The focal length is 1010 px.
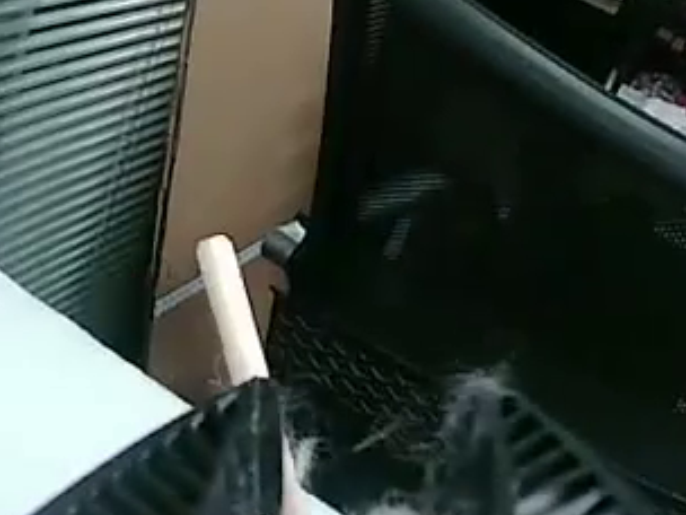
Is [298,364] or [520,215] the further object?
[298,364]

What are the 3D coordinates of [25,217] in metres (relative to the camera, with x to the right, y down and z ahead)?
(-0.338, -0.042, 1.080)

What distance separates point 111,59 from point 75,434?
0.700m

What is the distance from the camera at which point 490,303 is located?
0.622 meters

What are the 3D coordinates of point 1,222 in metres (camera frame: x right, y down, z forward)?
(-0.355, -0.036, 1.054)

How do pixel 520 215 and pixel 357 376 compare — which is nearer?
pixel 520 215

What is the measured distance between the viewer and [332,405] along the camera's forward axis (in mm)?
744

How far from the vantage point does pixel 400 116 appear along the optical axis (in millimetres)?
595

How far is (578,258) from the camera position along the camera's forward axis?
54.1cm

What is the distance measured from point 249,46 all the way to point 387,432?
521 mm

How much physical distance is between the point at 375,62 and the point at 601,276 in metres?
0.179

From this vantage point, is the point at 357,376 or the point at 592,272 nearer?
the point at 592,272

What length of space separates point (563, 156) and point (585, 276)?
7.7 cm

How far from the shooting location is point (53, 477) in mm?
429

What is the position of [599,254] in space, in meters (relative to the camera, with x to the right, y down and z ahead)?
(0.133, -0.002, 0.529)

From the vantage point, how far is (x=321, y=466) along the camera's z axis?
745 millimetres

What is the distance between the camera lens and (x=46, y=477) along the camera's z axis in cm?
42.8

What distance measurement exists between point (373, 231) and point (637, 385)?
0.672 ft

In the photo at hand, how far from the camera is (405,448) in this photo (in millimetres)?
707

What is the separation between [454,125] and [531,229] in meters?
0.071

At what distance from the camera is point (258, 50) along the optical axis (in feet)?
3.593
